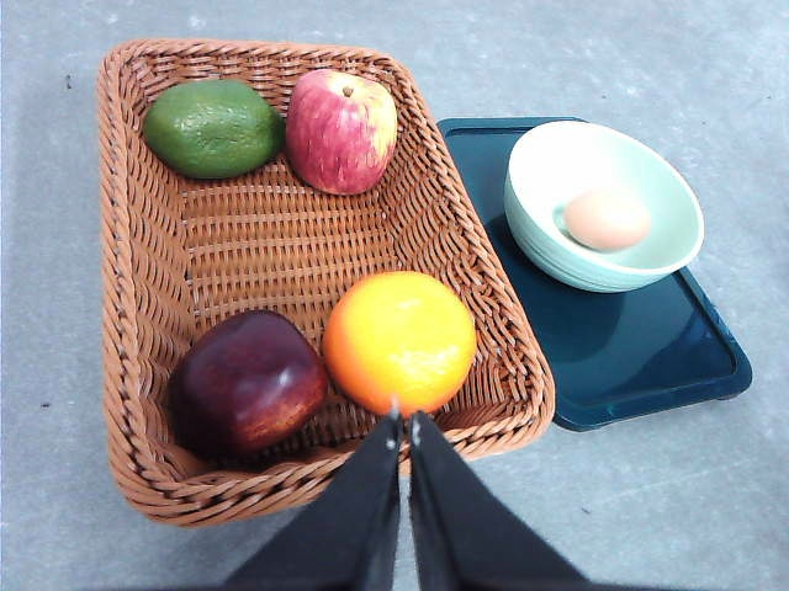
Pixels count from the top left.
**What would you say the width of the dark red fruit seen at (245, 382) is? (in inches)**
Just about 2.8 in.

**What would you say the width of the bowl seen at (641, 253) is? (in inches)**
Just about 5.4 in.

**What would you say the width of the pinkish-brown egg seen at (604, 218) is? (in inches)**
Just about 2.4 in.

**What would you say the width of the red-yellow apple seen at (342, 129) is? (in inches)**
Just about 2.6 in.

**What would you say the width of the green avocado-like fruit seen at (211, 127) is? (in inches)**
Just about 3.2 in.

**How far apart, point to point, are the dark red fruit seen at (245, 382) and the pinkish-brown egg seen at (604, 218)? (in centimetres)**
The distance is about 30.2 cm.

